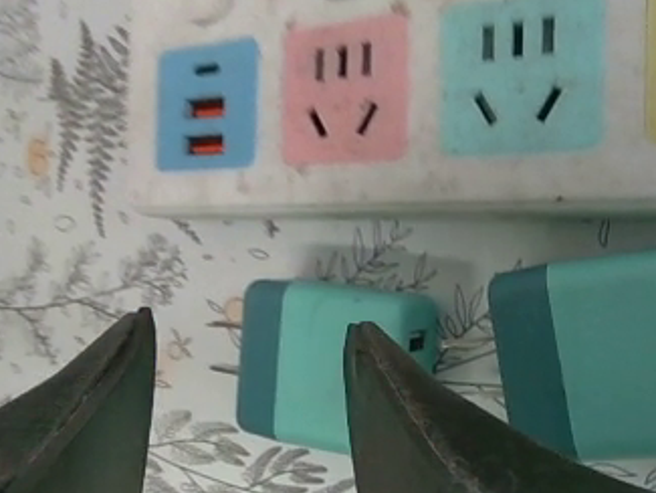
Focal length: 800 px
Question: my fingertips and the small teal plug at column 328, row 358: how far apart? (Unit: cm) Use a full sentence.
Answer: The small teal plug at column 328, row 358 is located 5.0 cm from the end effector's fingertips.

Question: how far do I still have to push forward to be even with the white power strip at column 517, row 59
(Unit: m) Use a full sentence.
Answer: The remaining forward travel before the fingers are even with the white power strip at column 517, row 59 is 0.054 m.

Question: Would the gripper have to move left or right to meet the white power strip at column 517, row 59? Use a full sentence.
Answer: To grasp the white power strip at column 517, row 59, the jaws have to slide right.

